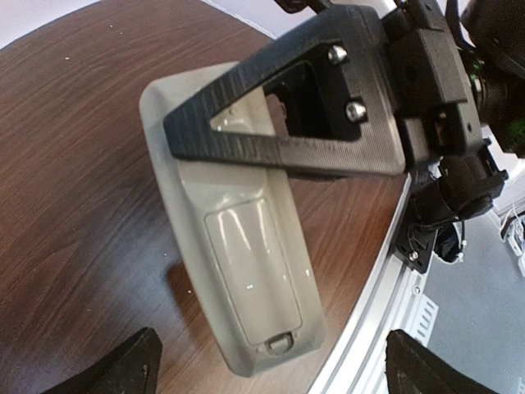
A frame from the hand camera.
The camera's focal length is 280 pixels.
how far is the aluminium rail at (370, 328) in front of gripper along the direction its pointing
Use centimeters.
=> approx. 13.6 cm
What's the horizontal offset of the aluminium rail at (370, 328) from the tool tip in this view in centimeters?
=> right by 11.3 cm
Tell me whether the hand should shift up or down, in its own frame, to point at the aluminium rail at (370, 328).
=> down
